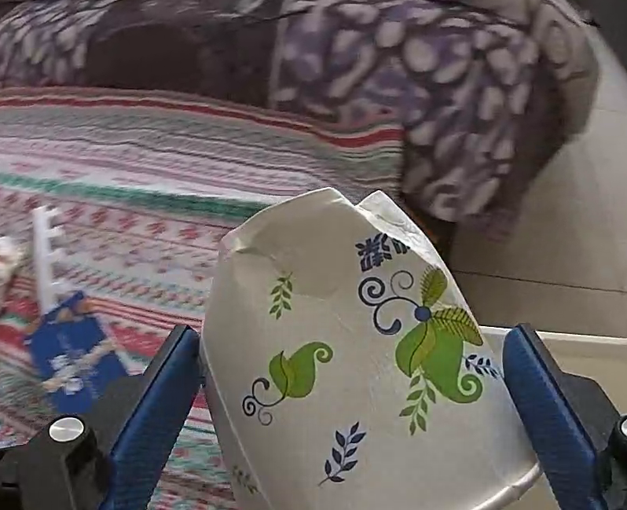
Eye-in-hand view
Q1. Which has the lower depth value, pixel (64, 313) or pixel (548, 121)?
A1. Pixel (64, 313).

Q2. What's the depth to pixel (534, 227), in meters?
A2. 0.729 m, roughly.

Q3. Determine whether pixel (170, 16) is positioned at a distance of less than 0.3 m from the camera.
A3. nope

